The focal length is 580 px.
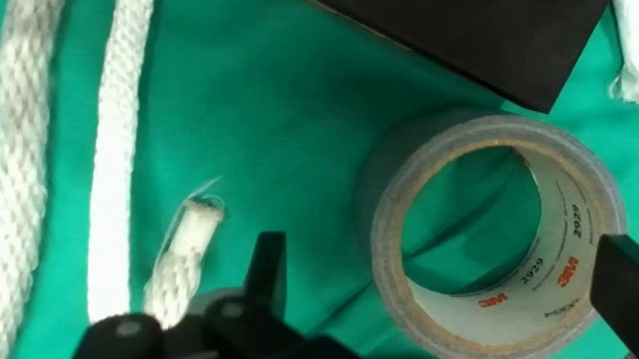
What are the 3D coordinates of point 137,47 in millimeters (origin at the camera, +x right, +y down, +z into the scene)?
(-66, -48, 213)

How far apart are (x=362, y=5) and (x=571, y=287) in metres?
0.136

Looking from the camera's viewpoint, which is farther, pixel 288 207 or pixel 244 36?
pixel 288 207

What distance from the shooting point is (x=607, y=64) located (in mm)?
239

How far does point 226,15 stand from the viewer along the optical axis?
0.717 feet

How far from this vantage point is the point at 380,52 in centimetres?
22.7

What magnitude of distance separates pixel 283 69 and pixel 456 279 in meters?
0.122

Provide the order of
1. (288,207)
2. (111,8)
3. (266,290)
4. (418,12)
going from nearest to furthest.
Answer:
(266,290) < (418,12) < (111,8) < (288,207)

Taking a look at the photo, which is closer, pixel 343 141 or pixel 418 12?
pixel 418 12

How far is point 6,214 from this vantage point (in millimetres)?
223

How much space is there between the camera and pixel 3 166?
0.717ft

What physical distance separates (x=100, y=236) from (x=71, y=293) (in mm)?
48

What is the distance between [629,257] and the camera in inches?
5.52

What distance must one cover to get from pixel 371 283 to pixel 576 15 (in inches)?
5.31

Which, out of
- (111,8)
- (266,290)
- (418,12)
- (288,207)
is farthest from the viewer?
(288,207)

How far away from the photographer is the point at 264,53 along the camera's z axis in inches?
8.80

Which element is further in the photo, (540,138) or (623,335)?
(540,138)

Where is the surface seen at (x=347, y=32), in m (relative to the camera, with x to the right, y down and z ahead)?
(0.011, -0.057, 0.224)

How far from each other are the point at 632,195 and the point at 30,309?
0.268 metres

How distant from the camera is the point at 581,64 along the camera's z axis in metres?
0.238

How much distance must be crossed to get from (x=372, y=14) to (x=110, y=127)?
0.103 metres

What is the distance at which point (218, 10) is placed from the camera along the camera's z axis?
218mm

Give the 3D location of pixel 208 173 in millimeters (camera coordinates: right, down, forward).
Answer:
(-45, -3, 235)
